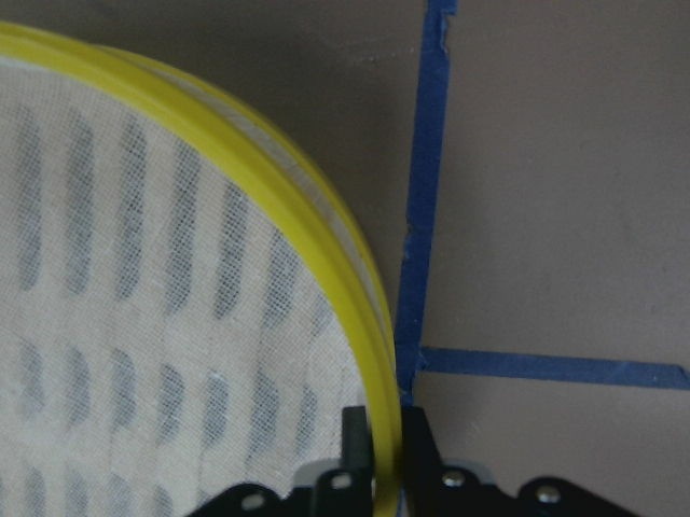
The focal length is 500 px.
the point at column 139, row 293 depth from viewpoint: 160 mm
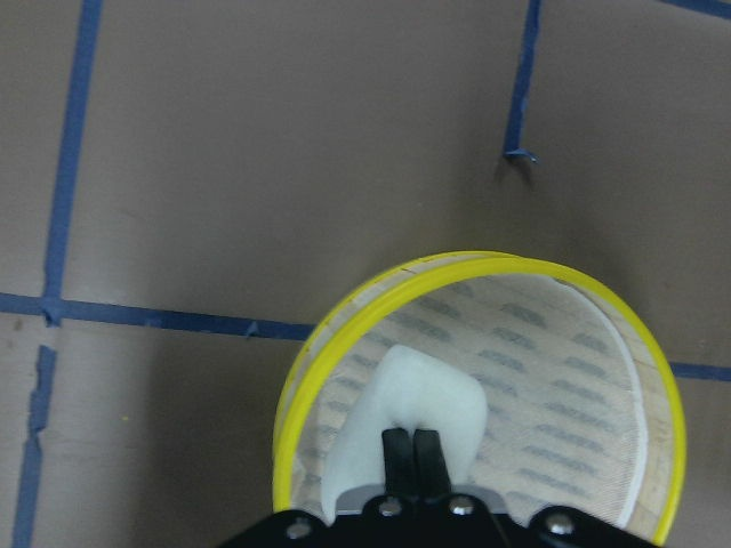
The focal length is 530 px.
the point at column 532, row 268 depth from viewpoint: 265 mm
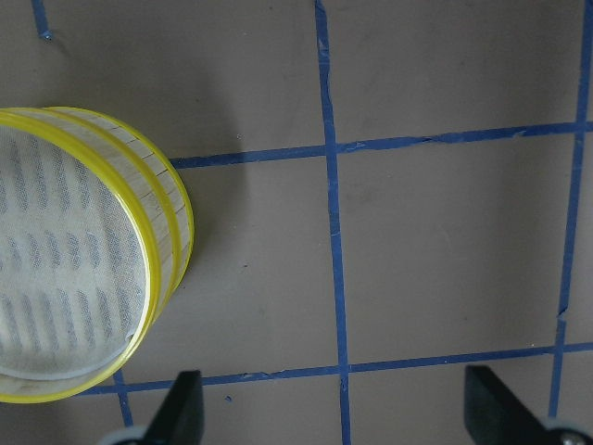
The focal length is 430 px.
the point at column 385, row 190 depth from viewpoint: 415 mm
